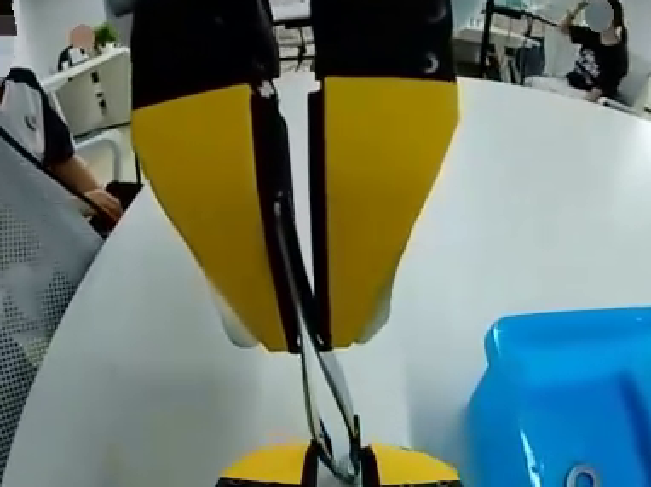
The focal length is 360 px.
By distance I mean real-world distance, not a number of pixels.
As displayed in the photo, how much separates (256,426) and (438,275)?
134 millimetres

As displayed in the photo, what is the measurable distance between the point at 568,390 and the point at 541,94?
0.624 meters

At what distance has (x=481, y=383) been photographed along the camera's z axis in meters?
0.128

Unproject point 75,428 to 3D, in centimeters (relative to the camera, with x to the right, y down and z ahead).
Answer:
(-13.1, 9.0, 13.5)

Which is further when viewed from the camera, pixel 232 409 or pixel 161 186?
pixel 232 409

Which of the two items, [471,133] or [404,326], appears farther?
[471,133]

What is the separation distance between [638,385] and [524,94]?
1.891 feet

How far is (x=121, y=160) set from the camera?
0.915 metres

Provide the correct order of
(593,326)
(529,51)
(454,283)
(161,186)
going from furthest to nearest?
(529,51) → (454,283) → (593,326) → (161,186)

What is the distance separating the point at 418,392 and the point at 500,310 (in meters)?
0.073

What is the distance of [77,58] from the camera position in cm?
261.8

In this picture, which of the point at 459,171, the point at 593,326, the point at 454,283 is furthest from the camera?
the point at 459,171

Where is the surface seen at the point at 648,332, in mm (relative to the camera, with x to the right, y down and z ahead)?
(153, 37, 116)

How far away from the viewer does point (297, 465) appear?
0.083m

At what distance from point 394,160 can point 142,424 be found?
16.3 cm

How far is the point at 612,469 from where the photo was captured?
10.1 cm

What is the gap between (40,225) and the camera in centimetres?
20.7

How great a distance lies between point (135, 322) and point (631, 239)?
38.3 centimetres

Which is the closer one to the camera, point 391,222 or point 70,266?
point 391,222

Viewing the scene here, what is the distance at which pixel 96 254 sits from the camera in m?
0.249

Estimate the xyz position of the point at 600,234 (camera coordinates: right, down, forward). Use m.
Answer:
(0.225, -0.015, 0.235)

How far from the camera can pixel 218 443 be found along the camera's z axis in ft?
0.442

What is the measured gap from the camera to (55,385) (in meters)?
0.153
